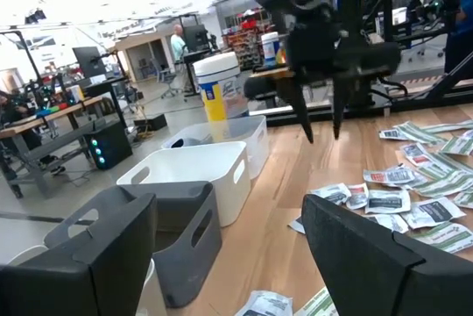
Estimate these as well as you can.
camera depth of the green-and-white packet at 448,237 (cm) = 29.2
the green-and-white packet at 448,237 vertical misalignment, end effector frame (cm) = 12.0 down
the green-and-white packet at 448,237 L/R = right
